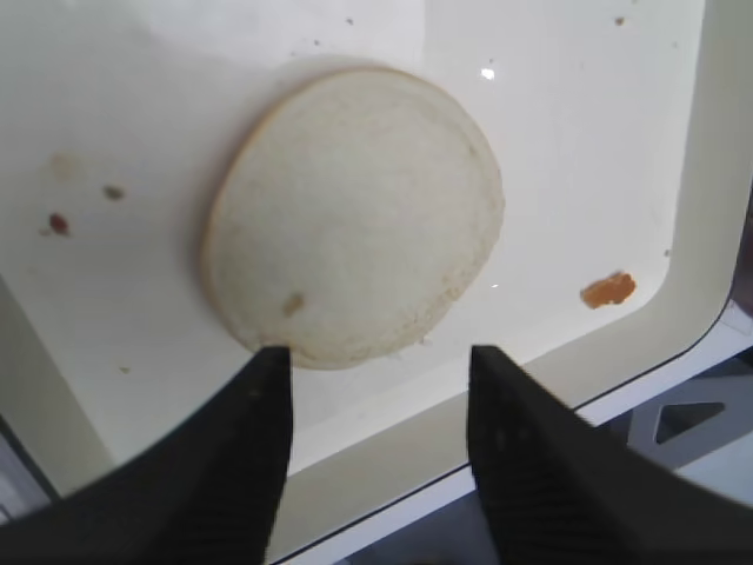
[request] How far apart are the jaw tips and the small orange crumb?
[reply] 15.7 centimeters, roughly.
